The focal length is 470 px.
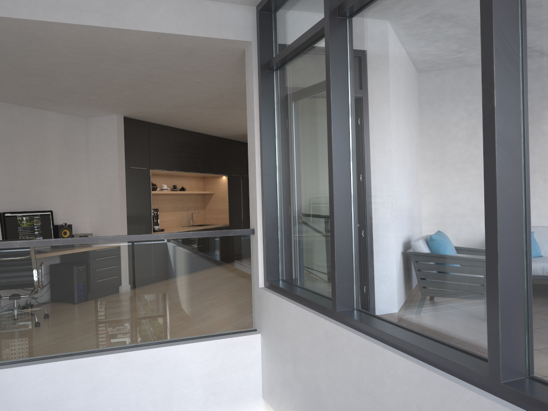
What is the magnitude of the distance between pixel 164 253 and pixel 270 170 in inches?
44.3

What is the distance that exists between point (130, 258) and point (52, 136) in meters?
3.90

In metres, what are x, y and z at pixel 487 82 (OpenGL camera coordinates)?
(0.79, 0.45, -1.75)

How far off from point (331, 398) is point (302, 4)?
8.92ft

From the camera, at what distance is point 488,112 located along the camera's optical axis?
1746mm

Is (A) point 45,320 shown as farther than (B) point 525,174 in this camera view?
Yes

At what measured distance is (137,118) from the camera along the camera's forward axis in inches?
296

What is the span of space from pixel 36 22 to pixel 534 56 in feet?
10.9

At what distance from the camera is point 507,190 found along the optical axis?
174cm

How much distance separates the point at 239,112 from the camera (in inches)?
286

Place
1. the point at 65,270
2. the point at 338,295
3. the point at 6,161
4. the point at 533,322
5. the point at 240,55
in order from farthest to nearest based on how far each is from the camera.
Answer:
1. the point at 6,161
2. the point at 240,55
3. the point at 65,270
4. the point at 338,295
5. the point at 533,322

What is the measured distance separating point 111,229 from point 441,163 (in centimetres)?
605

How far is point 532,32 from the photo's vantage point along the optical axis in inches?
67.3

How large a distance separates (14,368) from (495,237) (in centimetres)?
331

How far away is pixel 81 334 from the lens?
3.65 meters

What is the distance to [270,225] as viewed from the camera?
404 centimetres

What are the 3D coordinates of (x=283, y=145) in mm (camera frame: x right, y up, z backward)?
(77, 496, -3911)

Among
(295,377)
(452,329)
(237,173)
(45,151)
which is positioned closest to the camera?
(452,329)

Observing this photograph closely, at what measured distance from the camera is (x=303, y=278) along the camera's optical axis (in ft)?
11.9

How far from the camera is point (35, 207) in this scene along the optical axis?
21.4 ft

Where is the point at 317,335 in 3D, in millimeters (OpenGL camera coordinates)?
(279, -834, -3039)

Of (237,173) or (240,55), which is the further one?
(237,173)

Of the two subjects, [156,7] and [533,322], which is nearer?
[533,322]
